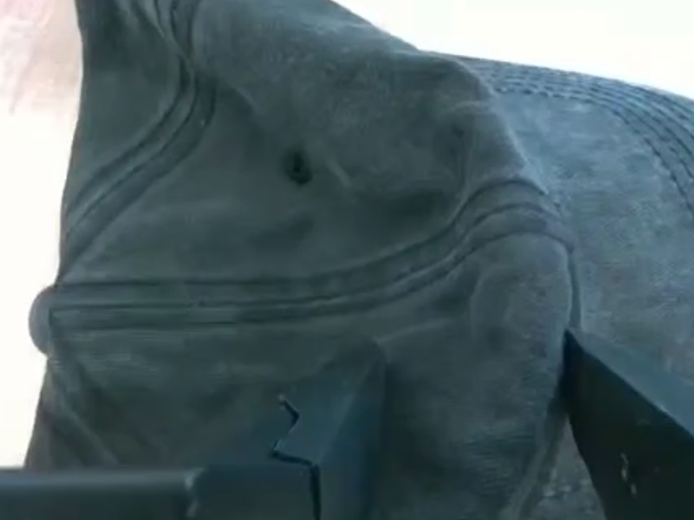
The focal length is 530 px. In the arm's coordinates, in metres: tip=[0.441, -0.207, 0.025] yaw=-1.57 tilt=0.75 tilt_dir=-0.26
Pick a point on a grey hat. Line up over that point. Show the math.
Grey hat: pixel (339, 185)
Spot straight below the gripper: (469, 346)
Gap right in the picture ≈ -0.029 m
Gap up in the picture ≈ 0.033 m
Picture right, in the arm's axes = (cos(yaw), sin(yaw)) = (cos(-1.57), sin(-1.57)) = (0.001, -1.000)
Picture up, in the arm's axes = (-sin(yaw), cos(yaw)) = (1.000, 0.001)
Move = gap right * picture right + gap up * picture up = -0.029 * (0.001, -1.000) + 0.033 * (1.000, 0.001) = (0.033, 0.029) m
Goal = tip + move = (0.441, -0.207) + (0.033, 0.029) = (0.474, -0.178) m
Distance to move = sqrt(0.033^2 + 0.029^2) = 0.044 m
Lined up to begin with (within 0.02 m)? 0.044 >= 0.02, so no
